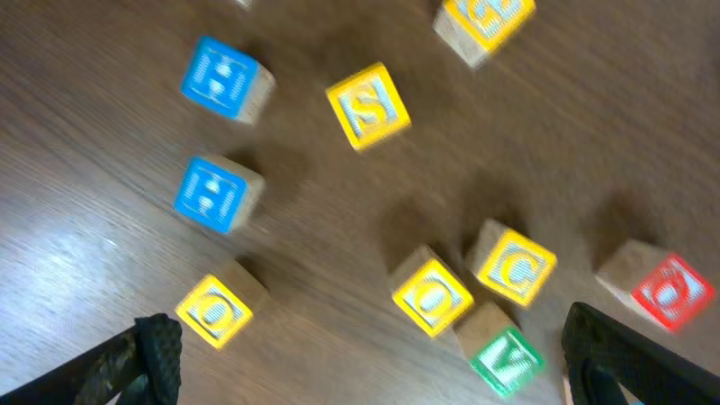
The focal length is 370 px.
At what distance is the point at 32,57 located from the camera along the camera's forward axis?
208 mm

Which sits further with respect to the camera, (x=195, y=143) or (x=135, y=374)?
(x=195, y=143)

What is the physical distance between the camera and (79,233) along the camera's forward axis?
22.0 cm

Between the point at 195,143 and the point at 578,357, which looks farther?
the point at 195,143

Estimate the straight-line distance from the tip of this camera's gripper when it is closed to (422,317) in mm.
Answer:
100

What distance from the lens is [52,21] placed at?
206 mm

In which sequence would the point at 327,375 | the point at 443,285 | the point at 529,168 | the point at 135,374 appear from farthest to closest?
1. the point at 327,375
2. the point at 529,168
3. the point at 443,285
4. the point at 135,374

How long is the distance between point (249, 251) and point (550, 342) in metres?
0.188

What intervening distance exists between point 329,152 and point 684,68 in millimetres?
198

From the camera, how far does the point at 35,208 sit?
0.220 metres

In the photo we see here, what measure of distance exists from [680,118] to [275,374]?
27.7 centimetres

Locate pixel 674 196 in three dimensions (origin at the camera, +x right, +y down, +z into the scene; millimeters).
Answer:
(177, -4, 203)

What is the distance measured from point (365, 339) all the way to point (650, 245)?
0.542 feet

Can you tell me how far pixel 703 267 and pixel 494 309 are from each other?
4.89 inches

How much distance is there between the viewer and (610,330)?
0.073 metres

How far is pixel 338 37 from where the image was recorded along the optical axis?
200mm

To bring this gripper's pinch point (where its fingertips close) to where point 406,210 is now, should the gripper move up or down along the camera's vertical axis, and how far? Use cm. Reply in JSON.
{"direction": "up", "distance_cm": 2.9}

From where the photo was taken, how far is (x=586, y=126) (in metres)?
0.201

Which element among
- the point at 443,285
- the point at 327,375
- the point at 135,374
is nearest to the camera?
the point at 135,374

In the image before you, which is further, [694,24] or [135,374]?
[694,24]

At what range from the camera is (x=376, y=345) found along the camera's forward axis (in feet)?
0.728

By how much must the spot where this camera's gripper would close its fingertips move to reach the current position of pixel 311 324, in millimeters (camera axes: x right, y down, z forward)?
(-29, 40, 127)

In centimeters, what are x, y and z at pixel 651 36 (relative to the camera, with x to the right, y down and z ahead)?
(15.6, -8.9, 19.3)

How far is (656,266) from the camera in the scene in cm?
18.0

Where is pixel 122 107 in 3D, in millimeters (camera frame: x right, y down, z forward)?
(-138, -55, 210)

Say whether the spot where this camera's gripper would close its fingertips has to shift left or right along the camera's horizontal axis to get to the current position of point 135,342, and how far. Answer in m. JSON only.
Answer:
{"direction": "left", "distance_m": 0.046}

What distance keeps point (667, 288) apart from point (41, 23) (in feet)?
1.197
